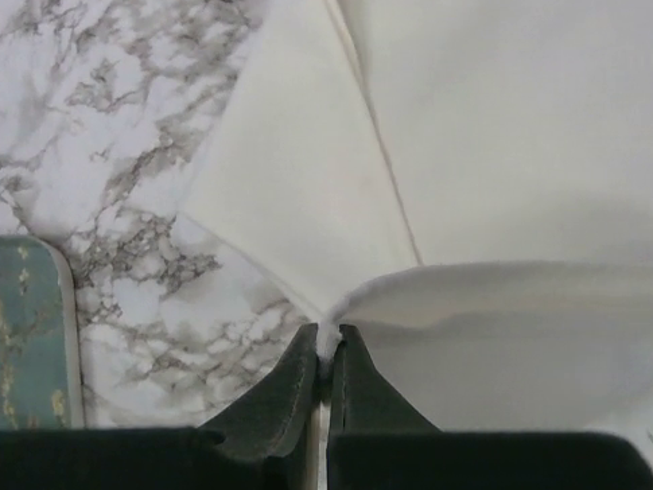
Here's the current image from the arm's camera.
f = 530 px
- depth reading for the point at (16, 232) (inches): 21
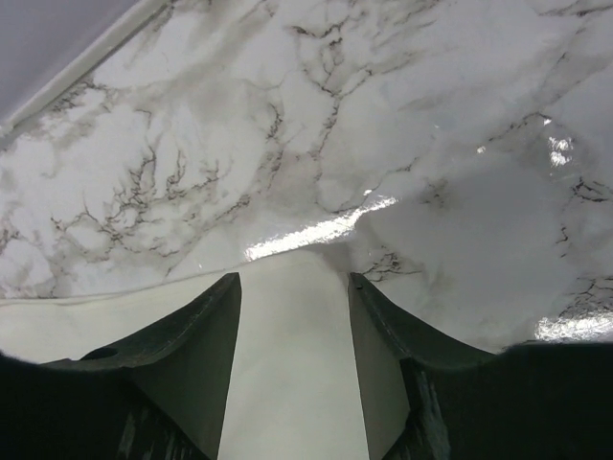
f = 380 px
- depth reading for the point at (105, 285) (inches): 12
